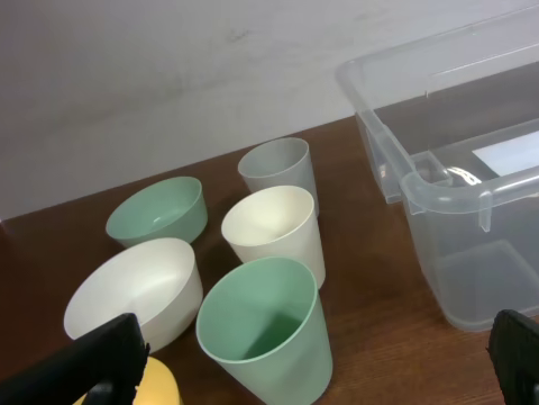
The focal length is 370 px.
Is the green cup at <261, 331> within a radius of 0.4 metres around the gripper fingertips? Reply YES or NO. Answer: YES.
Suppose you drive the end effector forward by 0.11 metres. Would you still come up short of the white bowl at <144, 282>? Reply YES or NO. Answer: YES.
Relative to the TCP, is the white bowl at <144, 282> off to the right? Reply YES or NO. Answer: NO.
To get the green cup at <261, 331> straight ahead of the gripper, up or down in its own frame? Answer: Down.
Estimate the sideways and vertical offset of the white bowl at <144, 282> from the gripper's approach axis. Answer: Left by 0.182 metres; down by 0.166 metres.
